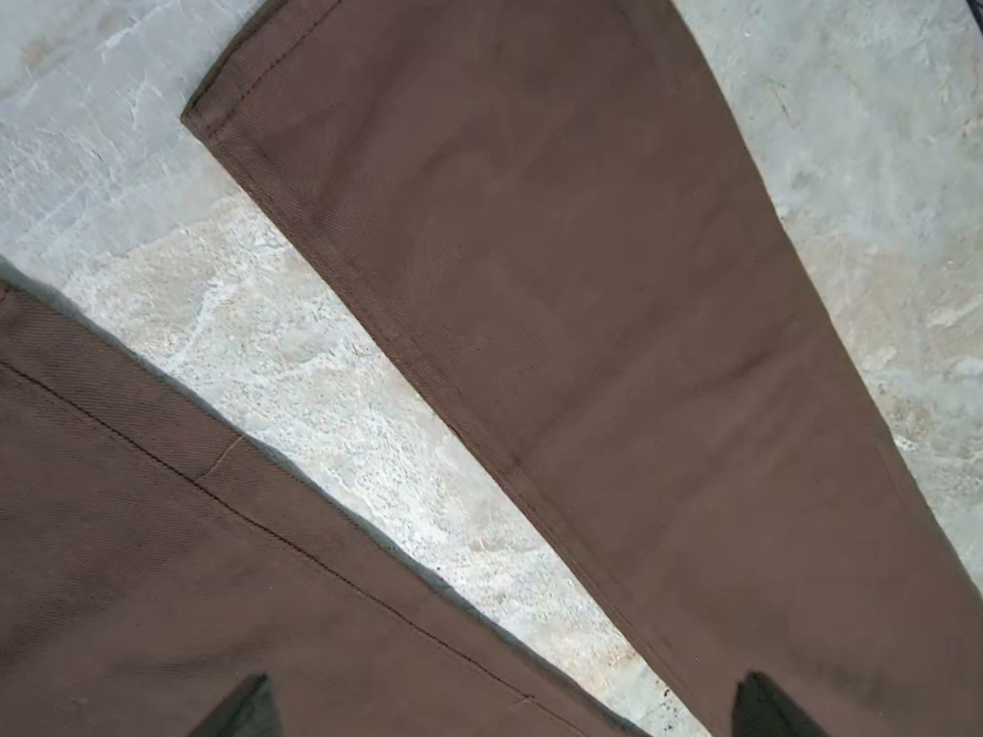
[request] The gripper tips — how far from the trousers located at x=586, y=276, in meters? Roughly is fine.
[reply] 0.25 m from the fingertips.
